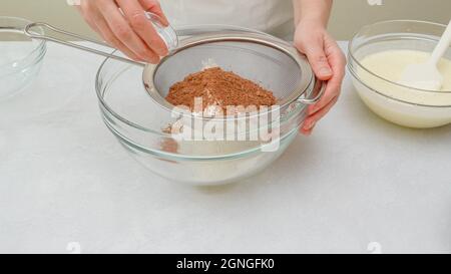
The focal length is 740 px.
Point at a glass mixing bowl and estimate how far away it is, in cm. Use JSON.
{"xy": [176, 153], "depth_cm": 76.0}
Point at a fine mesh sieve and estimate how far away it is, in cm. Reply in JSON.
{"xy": [223, 55], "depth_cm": 91.8}
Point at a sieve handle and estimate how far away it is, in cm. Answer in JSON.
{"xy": [71, 44], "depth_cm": 84.4}
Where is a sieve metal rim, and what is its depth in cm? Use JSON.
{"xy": [235, 37], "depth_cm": 91.1}
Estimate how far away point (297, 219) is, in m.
0.794
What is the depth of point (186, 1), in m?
1.018
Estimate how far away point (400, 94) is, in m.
0.877
